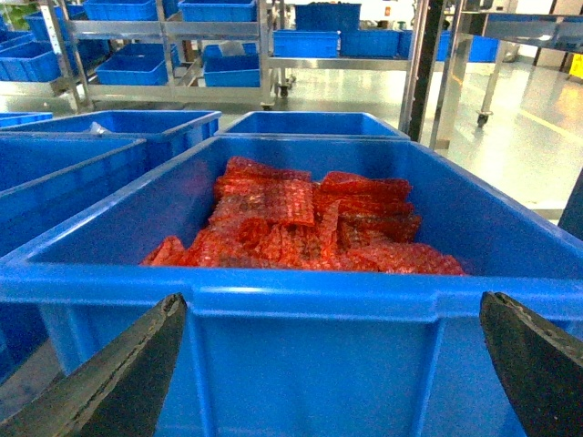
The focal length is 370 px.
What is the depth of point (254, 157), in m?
0.63
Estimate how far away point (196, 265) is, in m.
0.33
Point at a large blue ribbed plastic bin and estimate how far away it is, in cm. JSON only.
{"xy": [271, 123], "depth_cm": 105.2}
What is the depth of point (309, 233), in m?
0.46
